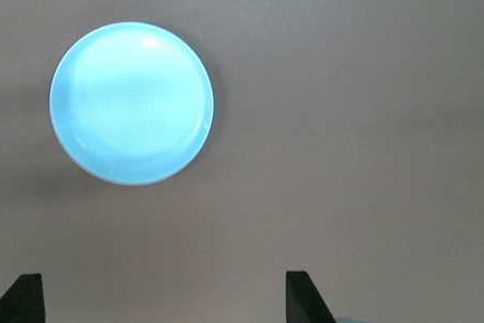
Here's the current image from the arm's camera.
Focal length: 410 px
Which direction and how far sideways to align the fingertips with the plate seen at (x=131, y=91), in centimeters? Answer in JSON. Use signs: + is right. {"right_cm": -6}
What's the range from the camera to the plate seen at (x=131, y=91), in centimeters? Answer in JSON. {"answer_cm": 47}
In the robot's wrist image, does the tool tip move up or down to aim at the plate seen at (x=131, y=91)? Answer in JSON. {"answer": "up"}
